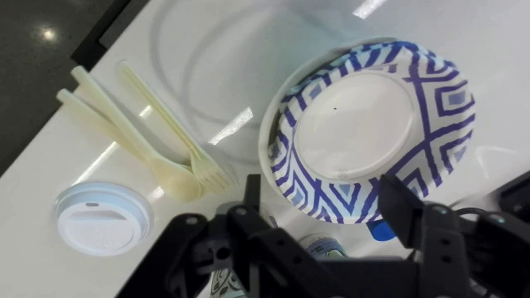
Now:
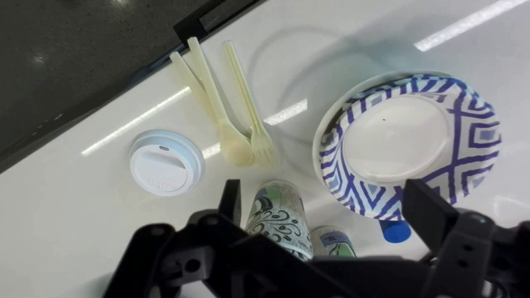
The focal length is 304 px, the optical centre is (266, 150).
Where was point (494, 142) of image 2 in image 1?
[467, 104]
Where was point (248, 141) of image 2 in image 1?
[189, 170]
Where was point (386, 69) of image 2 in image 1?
[323, 48]
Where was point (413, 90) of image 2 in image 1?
[355, 67]
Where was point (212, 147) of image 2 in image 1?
[152, 187]
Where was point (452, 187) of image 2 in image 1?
[433, 166]
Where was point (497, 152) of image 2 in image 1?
[473, 115]
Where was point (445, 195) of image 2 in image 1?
[427, 177]
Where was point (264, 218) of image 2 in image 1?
hidden
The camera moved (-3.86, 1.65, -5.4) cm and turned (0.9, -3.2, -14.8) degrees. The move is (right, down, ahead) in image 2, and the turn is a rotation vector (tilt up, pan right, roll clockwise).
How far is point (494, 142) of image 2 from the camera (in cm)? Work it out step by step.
Match in image 1: (467, 104)
Lens distortion: small
Without the rotation = (467, 104) rotated by (-0.9, 3.2, 14.8) degrees = (497, 164)
Disparity in y = 164 - 142 = 22 px
Pixels from centre = 164 - 150 = 14 px
Depth = (focal length * move down - pixels from centre * move ahead) / disparity = (304 * 1.65 - 14 * (-5.4)) / 22 = (501.6 - (-75.6)) / 22 = 577.2 / 22 = 26.2 cm
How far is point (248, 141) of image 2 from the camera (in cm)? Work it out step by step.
Match in image 1: (189, 170)
Lens distortion: small
Without the rotation = (189, 170) rotated by (-0.9, 3.2, 14.8) degrees = (203, 157)
Disparity in x = 203 - 248 = -45 px
Pixels from centre = 203 - 266 = -63 px
Depth = (focal length * move right - pixels from centre * move ahead) / disparity = (304 * (-3.86) - (-63) * (-5.4)) / (-45) = (-1173.44 - 340.2) / (-45) = -1513.64 / (-45) = 33.6 cm
